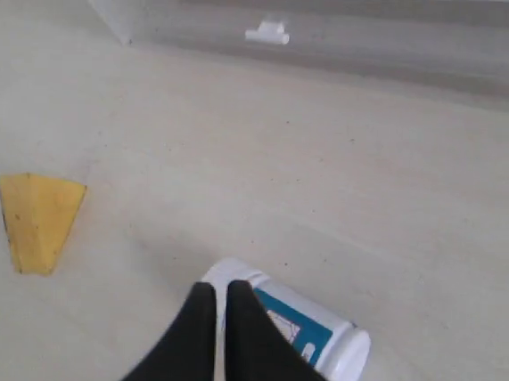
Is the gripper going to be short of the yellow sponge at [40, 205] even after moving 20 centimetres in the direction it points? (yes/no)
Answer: no
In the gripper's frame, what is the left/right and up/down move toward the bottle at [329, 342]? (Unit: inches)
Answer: 1.6 inches right, then 1.4 inches down
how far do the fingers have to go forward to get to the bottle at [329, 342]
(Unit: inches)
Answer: 1.3 inches
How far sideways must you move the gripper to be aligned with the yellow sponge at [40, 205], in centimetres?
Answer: 11.6 centimetres left
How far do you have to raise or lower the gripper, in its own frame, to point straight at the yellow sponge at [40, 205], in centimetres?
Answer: 3.5 centimetres down
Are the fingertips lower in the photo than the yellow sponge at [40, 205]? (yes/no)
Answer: yes
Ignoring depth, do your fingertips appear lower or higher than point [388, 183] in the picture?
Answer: lower
